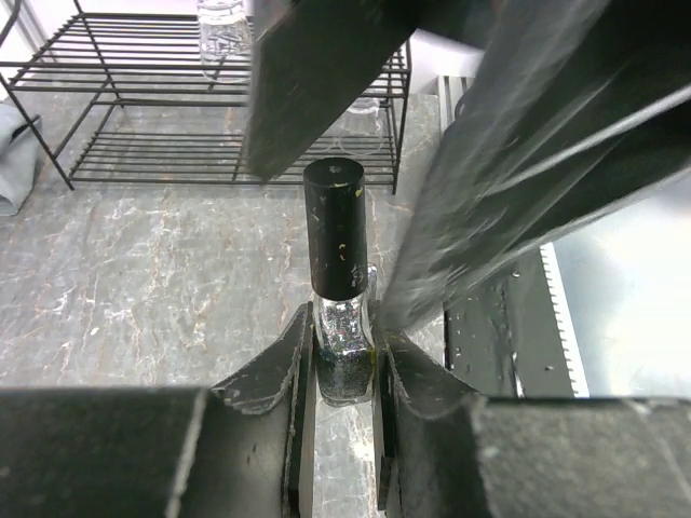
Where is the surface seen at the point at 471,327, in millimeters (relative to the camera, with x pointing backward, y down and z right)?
(-433, 69, 123)

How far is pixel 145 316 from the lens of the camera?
43.4cm

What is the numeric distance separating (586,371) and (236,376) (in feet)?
1.36

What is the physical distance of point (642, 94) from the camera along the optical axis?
0.08m

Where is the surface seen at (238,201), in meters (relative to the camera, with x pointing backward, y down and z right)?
(-0.541, -0.075, -0.145)

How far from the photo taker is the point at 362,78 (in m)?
0.15

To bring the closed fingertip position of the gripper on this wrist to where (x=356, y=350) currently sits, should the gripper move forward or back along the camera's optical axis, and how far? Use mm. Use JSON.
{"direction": "back", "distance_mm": 36}

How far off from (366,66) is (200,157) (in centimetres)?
49.7

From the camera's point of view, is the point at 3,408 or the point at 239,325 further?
the point at 239,325

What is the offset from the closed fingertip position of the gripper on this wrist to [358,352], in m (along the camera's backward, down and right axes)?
(0.036, 0.006, 0.004)

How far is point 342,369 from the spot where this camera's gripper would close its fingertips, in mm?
35

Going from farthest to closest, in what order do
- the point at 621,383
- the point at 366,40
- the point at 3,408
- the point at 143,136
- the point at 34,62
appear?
the point at 143,136, the point at 34,62, the point at 621,383, the point at 366,40, the point at 3,408

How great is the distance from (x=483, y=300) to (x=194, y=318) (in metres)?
0.30

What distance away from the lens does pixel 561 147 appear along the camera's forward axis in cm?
8.1

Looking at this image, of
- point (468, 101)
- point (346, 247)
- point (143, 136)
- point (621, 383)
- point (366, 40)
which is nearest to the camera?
point (468, 101)

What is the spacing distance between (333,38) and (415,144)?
507mm

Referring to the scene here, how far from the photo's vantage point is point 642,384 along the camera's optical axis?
39.9 centimetres

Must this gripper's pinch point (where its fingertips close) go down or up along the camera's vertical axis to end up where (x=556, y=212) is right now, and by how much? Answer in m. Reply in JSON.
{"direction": "up", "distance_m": 0.029}

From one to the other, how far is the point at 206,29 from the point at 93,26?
0.31 meters

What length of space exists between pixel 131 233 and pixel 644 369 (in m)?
0.57

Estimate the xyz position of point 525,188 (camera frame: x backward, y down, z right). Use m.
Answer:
(-0.084, -0.014, 0.035)

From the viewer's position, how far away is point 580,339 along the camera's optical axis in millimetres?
427

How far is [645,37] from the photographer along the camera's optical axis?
2.99 inches

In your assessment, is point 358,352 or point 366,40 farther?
point 366,40

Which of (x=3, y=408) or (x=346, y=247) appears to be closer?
(x=3, y=408)

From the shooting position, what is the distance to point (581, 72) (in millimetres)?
72

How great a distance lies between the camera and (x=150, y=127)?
632 mm
